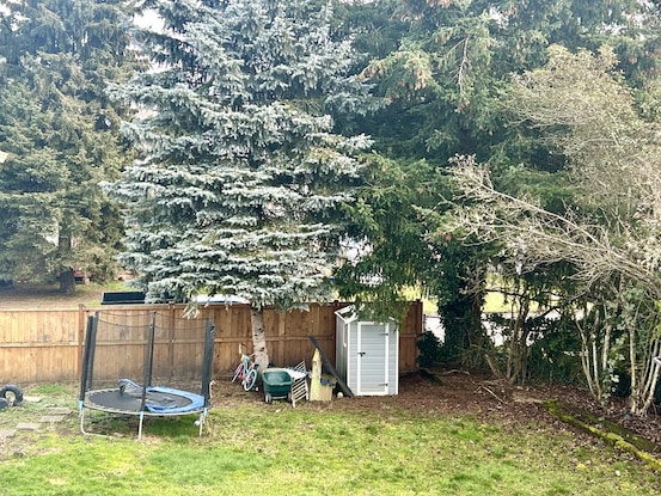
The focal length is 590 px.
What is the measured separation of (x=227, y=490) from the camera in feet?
19.3

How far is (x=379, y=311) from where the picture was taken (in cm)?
949

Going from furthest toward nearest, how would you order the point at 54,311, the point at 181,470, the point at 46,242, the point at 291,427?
the point at 46,242 > the point at 54,311 > the point at 291,427 > the point at 181,470

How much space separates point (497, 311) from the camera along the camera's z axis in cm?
1074

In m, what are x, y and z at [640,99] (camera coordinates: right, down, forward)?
(4.47, -2.14, 8.59)

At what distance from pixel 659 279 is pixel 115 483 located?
6491 mm

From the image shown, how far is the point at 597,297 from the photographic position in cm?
871

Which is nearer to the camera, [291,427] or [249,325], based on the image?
[291,427]

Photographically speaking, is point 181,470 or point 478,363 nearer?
point 181,470

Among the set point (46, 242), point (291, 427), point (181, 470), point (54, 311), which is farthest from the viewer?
point (46, 242)

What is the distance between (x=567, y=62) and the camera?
26.5ft

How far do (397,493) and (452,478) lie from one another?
84cm

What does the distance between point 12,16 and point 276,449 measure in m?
19.2

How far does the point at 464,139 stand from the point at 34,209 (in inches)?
528

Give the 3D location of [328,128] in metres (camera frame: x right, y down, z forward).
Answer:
(-0.04, -1.93, 9.45)

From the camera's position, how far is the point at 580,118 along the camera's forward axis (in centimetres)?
782

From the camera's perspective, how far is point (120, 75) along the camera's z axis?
20.0 meters

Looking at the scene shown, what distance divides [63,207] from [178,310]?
9574 millimetres

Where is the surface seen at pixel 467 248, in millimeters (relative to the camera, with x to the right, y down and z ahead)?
(2201, 0, 9458)

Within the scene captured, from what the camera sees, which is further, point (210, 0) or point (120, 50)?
point (120, 50)

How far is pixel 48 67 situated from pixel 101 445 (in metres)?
16.4

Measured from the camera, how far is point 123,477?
20.0 feet

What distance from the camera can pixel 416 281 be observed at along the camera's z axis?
981cm
